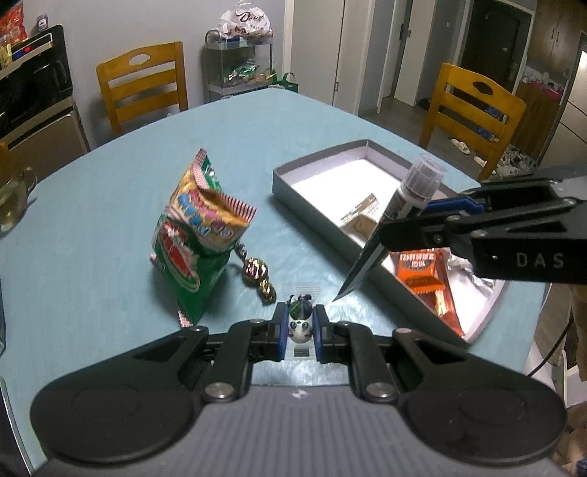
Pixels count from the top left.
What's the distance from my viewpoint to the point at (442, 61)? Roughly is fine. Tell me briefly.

It's 274 cm away.

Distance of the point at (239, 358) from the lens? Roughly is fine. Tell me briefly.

The point at (239, 358) sits about 7 cm away.

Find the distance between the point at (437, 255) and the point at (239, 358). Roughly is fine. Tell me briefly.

Approximately 25 cm.

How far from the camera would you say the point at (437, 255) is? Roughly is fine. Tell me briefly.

Maybe 26 cm.

